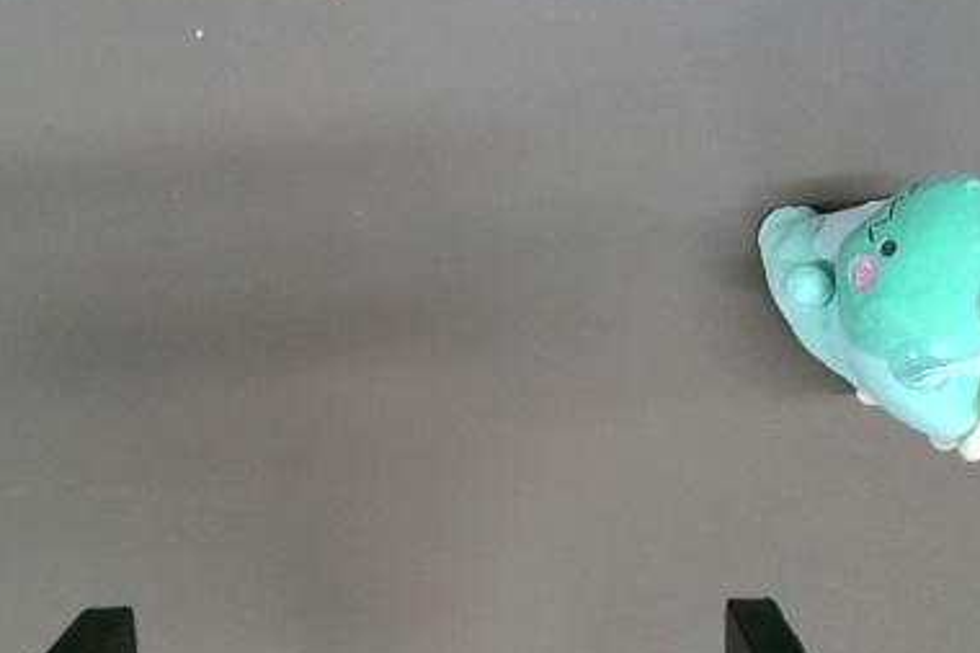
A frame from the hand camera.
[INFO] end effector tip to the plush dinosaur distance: 34.8 cm
